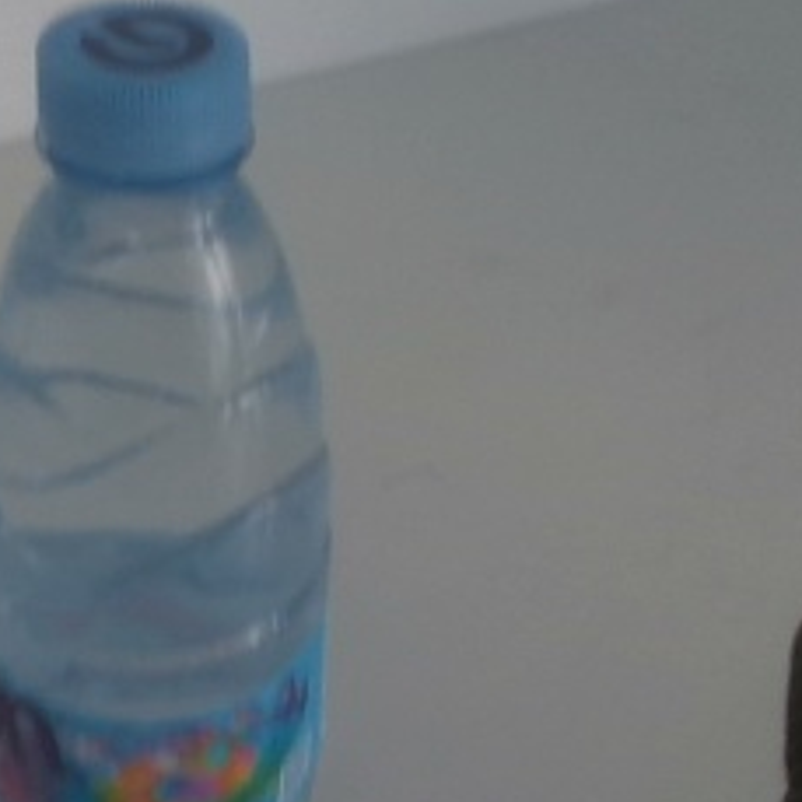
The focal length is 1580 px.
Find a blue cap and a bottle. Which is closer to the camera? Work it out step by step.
Blue cap: at (141, 57), depth ≈ 22.7 cm
Bottle: at (173, 768), depth ≈ 28.0 cm
Compare the depths: 22.7 < 28.0
Answer: blue cap
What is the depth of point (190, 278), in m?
0.238
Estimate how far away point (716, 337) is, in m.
0.474
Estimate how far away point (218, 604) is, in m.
0.265
